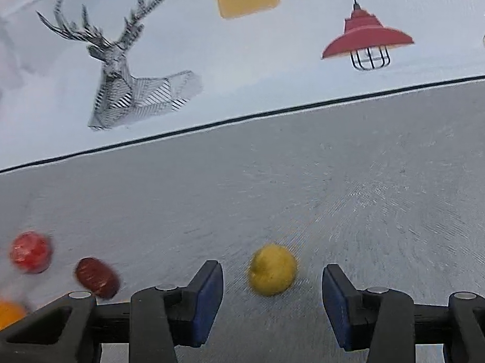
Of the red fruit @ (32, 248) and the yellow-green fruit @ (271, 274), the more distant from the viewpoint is the red fruit.
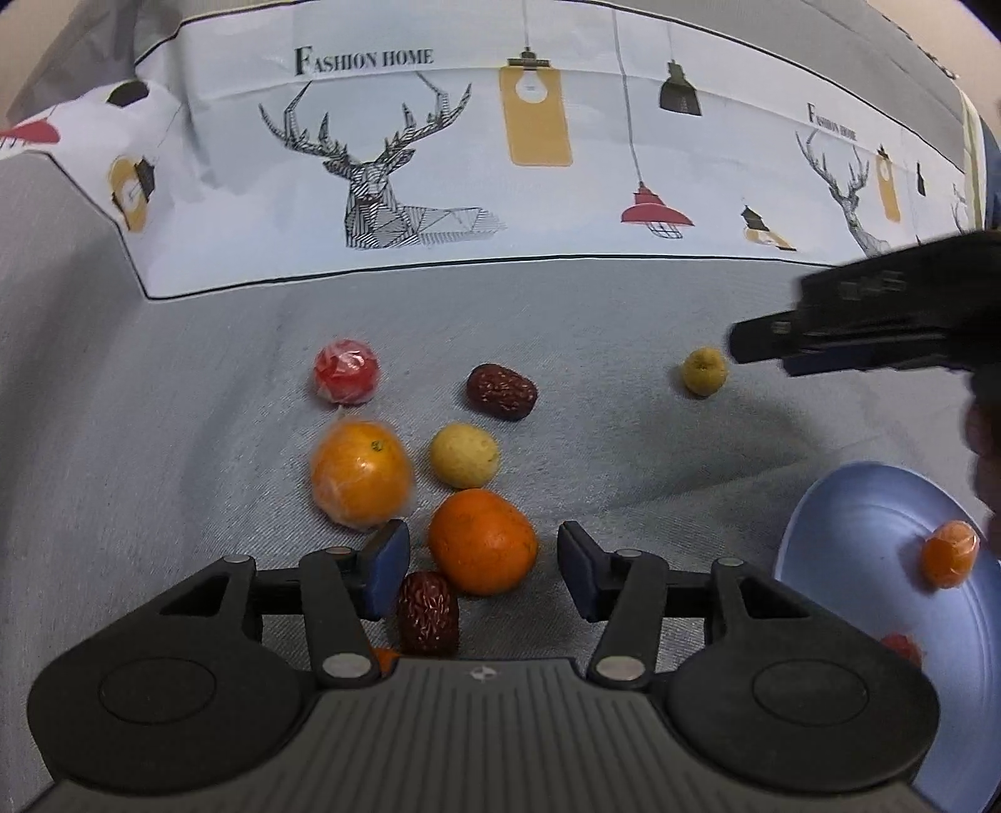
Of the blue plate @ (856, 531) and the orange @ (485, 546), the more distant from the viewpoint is the blue plate.
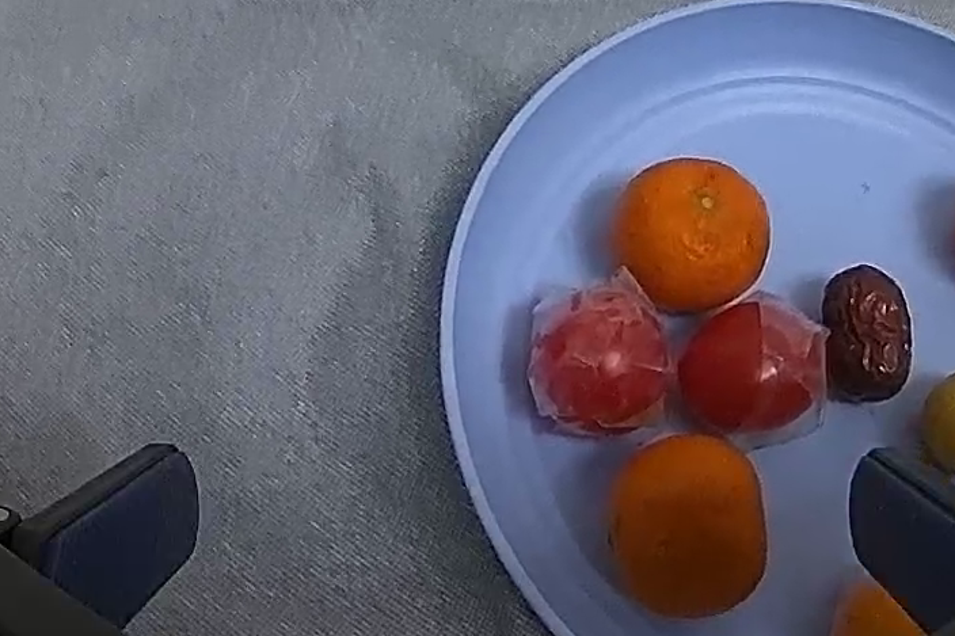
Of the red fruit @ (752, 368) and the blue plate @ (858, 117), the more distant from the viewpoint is the blue plate.
